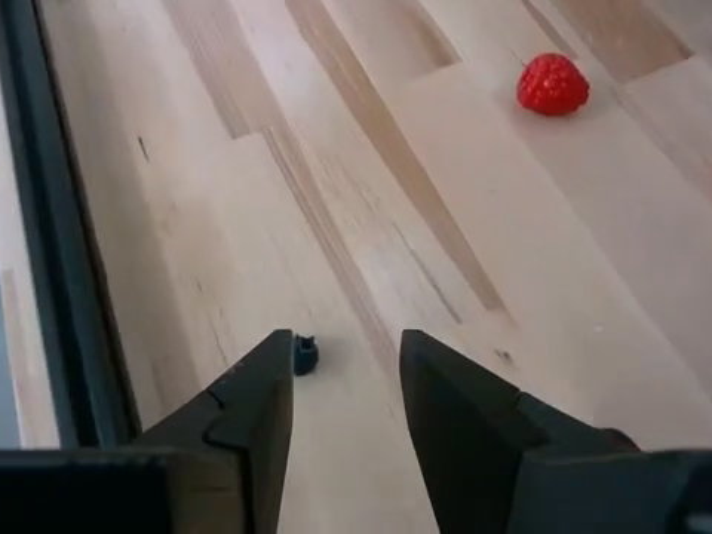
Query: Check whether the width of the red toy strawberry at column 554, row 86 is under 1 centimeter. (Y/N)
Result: N
